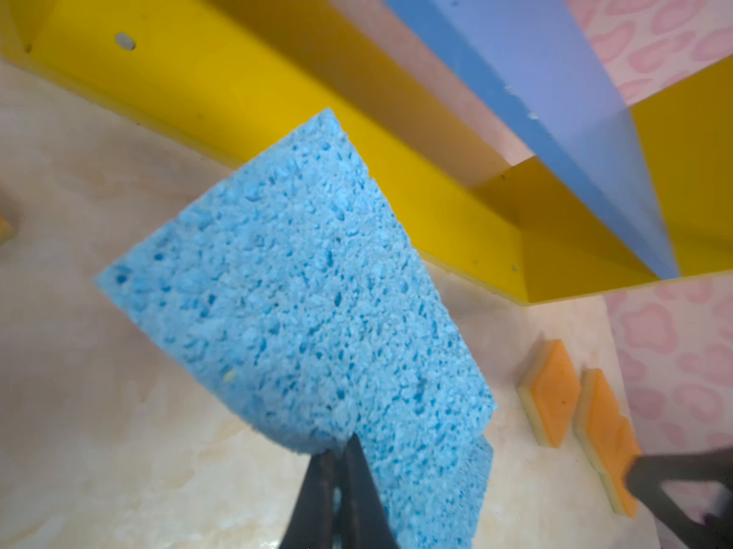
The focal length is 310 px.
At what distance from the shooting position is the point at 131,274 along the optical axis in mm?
59

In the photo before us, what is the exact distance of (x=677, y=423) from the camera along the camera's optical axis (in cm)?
60.6

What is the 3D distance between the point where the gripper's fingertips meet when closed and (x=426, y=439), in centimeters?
3.7

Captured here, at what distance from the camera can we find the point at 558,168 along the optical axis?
192 millimetres

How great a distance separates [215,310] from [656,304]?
2.733 feet

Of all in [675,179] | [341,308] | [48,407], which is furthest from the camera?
[675,179]

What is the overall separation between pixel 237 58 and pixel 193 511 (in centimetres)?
26.4

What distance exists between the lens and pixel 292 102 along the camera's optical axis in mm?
235

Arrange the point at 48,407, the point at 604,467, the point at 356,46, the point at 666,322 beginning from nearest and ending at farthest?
the point at 48,407, the point at 356,46, the point at 604,467, the point at 666,322

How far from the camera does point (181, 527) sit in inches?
5.61

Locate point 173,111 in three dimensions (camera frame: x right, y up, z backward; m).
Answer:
(-0.115, 0.091, -0.172)

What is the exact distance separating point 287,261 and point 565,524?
1.529 ft

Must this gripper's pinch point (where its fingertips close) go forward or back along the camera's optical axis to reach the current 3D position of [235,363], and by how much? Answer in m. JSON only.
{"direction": "back", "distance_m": 0.022}

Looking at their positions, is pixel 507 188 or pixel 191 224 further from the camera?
pixel 507 188

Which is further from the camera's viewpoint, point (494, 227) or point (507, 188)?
point (507, 188)

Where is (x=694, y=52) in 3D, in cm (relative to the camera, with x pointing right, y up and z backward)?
(53.8, 34.4, -56.9)

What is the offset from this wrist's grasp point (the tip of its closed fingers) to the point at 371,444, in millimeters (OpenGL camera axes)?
(12, 1, -3)

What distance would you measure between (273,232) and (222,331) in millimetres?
27

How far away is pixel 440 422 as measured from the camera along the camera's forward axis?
0.117 m

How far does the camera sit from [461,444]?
0.122 meters

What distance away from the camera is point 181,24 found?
18.8 centimetres

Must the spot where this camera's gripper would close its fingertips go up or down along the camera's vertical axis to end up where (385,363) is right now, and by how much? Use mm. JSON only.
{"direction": "up", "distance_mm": 24}

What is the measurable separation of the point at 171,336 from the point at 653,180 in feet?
1.518

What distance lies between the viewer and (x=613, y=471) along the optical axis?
449 mm

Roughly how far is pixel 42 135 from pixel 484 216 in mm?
395

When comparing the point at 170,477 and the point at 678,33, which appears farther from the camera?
the point at 678,33

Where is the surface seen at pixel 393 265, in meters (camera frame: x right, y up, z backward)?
(0.009, 0.003, -0.107)
